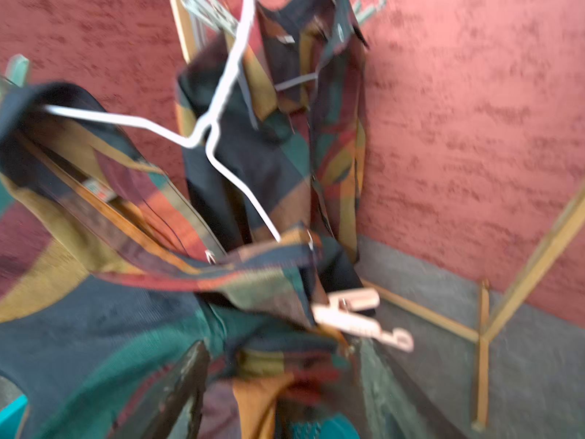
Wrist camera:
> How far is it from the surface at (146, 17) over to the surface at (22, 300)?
26.9 inches.
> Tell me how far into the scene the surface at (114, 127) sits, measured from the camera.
7.2 inches.
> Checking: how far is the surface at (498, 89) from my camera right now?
15.2 inches.
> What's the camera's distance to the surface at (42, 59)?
18.5 inches.
